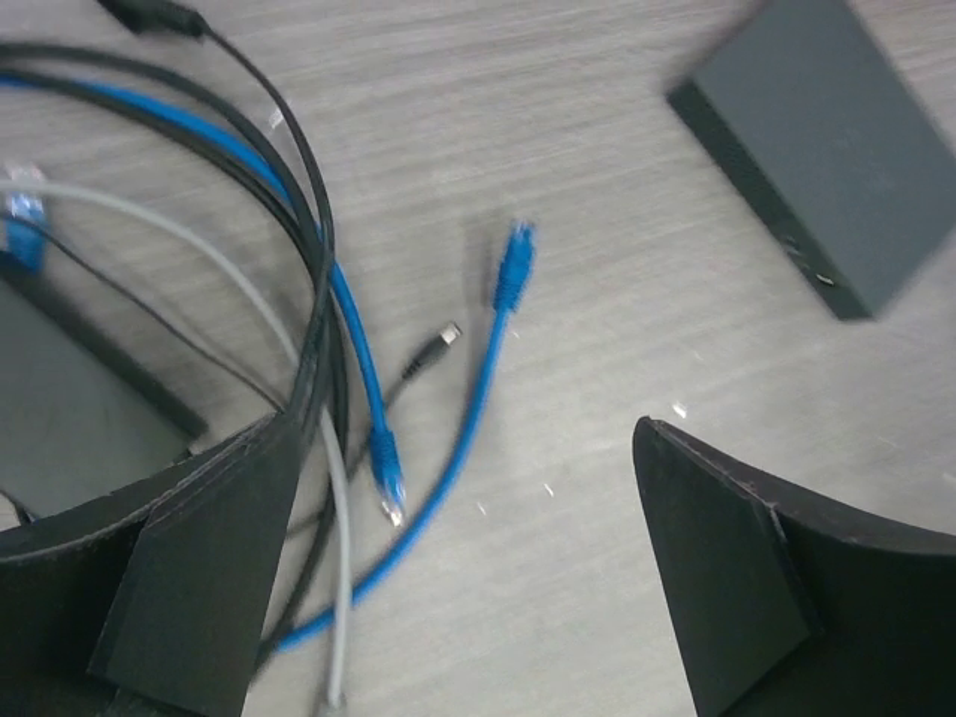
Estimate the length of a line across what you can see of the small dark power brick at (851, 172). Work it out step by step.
Actual size ≈ 15.4 cm
Endpoints: (741, 32), (921, 262)
Size in pixels = √((921 − 741)² + (262 − 32)²) = 292 px
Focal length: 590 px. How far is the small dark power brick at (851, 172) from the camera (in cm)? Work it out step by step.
Distance from the camera = focal length × actual size ÷ size in pixels = 590 × 15.4 ÷ 292 = 31.1 cm
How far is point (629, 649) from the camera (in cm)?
29.6
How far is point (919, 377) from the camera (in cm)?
33.5
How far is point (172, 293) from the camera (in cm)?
25.2
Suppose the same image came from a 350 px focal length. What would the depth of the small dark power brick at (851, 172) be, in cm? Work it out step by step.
Distance from the camera = focal length × actual size ÷ size in pixels = 350 × 15.4 ÷ 292 = 18.5 cm
